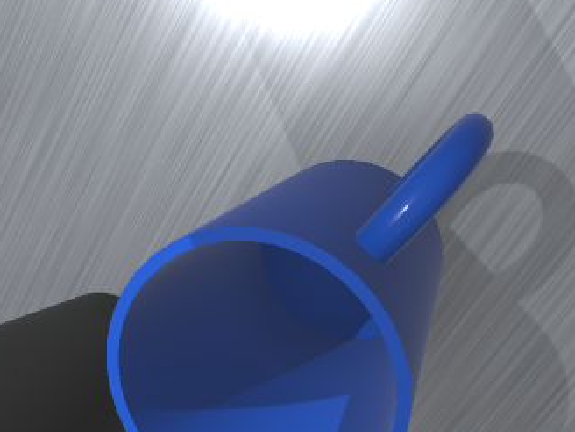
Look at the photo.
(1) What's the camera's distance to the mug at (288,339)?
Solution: 24.8 cm
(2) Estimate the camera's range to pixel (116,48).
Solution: 26.7 cm
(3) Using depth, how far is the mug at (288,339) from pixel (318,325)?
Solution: 1.9 cm
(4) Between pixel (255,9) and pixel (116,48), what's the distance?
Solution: 5.7 cm
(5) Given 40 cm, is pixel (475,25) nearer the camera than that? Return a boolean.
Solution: True
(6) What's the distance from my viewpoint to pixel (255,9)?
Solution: 25.0 cm
